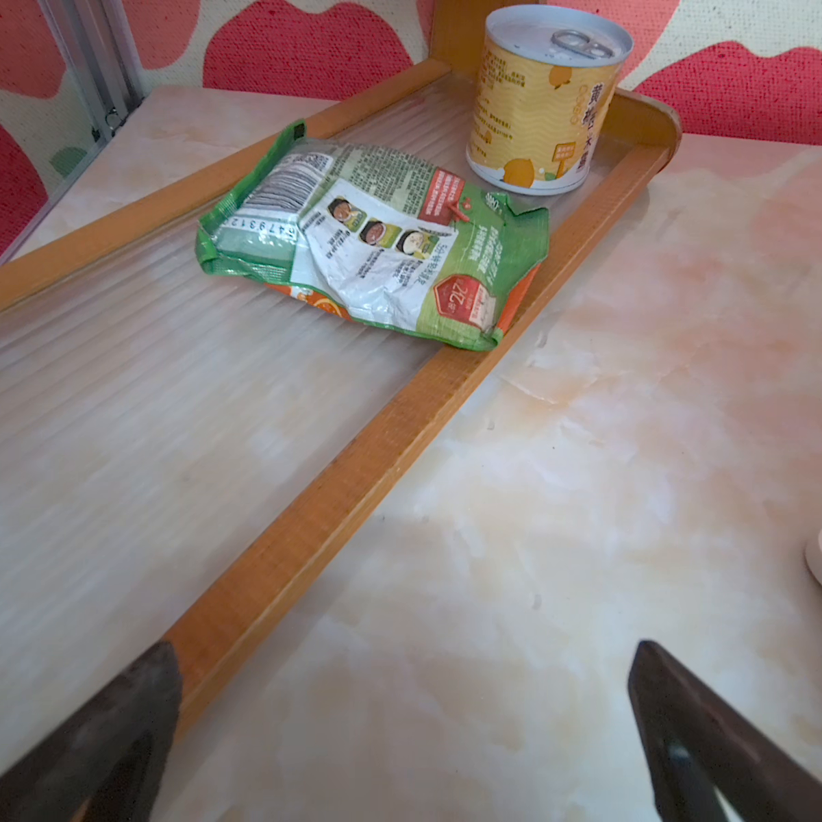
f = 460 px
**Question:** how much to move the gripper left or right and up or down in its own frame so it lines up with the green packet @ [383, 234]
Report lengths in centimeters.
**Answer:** Shift 1.0 centimeters to the left and 5.8 centimeters up.

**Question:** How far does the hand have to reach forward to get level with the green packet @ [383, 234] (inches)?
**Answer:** The green packet @ [383, 234] is 6.0 inches ahead.

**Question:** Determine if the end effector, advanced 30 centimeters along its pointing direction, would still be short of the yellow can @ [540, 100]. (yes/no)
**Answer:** no

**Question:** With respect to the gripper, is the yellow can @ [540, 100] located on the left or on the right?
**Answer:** From what I can see, right.

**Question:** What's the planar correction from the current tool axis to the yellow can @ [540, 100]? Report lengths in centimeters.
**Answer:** The alignment correction needed for the yellow can @ [540, 100] in the gripper frame is 6.6 centimeters to the right and 11.0 centimeters up.

